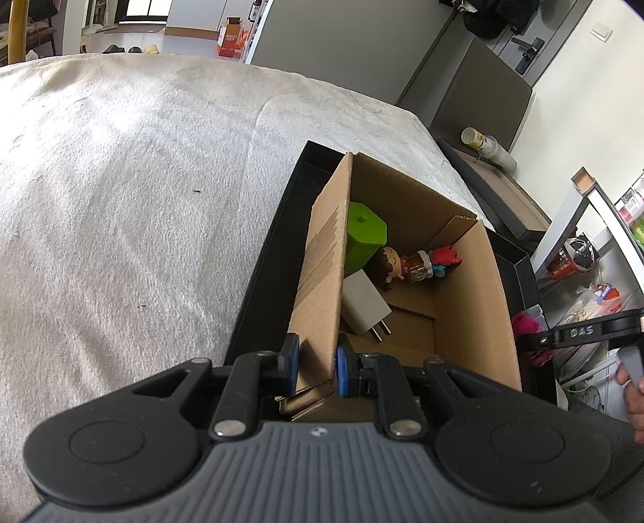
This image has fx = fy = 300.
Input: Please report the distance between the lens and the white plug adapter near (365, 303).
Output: 9.1 inches.
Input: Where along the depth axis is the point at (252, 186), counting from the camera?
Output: 12.0 inches.
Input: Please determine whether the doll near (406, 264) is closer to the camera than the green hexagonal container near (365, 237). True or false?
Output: False.
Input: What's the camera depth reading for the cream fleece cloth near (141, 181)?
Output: 9.8 inches.
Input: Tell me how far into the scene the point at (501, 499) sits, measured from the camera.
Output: 1.4 inches.
